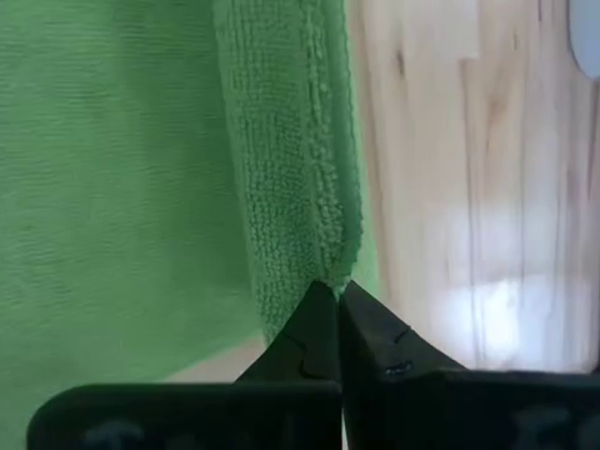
<question>Which is the more distant of the spot at pixel x=394, y=151 and the spot at pixel x=530, y=125?</question>
<answer>spot at pixel x=530, y=125</answer>
<question>Of the spot at pixel x=430, y=299 and the spot at pixel x=54, y=131, which one is farther from the camera?</question>
<answer>spot at pixel x=430, y=299</answer>
<question>What's the depth of the spot at pixel x=494, y=129 in this frame in millimeters? Digits only.</question>
<answer>256</answer>
<question>What's the z-distance of the spot at pixel x=560, y=56 from the camera in millimeters? Digits only.</question>
<answer>302</answer>
<question>Quick one: depth of the spot at pixel x=103, y=350 in millimeters? Digits only.</question>
<answer>125</answer>
